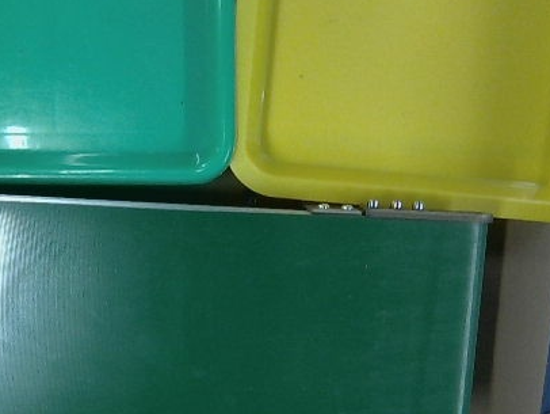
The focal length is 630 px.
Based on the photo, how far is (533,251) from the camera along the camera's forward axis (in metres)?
0.473

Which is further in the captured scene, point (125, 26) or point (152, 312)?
point (125, 26)

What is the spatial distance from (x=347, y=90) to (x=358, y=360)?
188mm

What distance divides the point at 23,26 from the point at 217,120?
0.151 metres

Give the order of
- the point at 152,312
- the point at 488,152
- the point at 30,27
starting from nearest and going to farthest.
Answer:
the point at 152,312 < the point at 30,27 < the point at 488,152

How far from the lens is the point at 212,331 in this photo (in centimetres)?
39.2

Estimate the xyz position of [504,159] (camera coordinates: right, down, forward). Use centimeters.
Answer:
(16.6, -3.4, 46.3)

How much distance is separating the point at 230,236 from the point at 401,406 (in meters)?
0.155

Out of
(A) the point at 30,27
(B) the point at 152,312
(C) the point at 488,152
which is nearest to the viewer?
(B) the point at 152,312

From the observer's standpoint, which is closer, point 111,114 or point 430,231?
point 430,231

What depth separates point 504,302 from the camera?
47.6 centimetres

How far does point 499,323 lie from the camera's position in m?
0.477

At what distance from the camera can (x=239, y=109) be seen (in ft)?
1.385

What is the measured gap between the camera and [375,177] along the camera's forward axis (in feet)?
1.468

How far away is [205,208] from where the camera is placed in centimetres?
38.8

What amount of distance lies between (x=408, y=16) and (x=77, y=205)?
0.260 meters

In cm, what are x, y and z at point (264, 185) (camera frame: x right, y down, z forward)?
(-0.7, -1.5, 42.6)

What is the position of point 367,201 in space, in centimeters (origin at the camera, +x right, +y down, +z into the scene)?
(5.8, -0.3, 40.0)

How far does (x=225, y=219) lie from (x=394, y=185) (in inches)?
5.01

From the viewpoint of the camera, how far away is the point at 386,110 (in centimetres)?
45.5

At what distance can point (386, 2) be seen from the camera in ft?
1.468

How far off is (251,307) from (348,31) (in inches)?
8.04

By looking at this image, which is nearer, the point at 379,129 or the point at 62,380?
the point at 62,380
